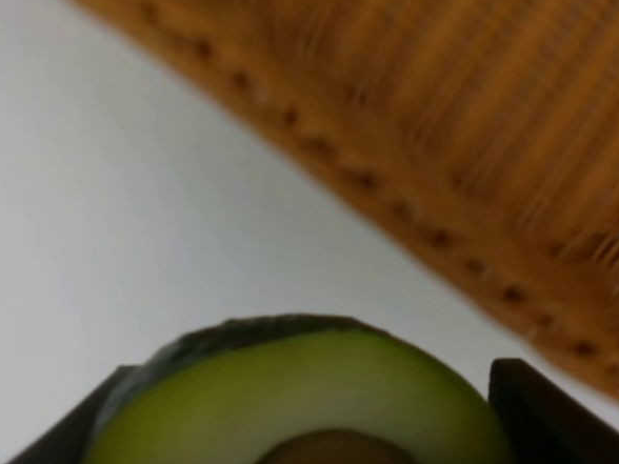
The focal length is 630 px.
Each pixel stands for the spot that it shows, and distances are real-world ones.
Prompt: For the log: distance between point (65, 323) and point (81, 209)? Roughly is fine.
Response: 4 cm

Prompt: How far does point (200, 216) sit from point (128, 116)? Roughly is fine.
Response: 4 cm

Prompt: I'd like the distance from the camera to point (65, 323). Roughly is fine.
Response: 21 cm

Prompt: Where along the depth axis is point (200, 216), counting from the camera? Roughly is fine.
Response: 21 cm

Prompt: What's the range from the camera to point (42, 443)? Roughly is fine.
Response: 10 cm

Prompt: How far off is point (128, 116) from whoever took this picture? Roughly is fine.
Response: 21 cm

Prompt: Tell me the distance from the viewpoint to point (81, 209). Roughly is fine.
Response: 21 cm

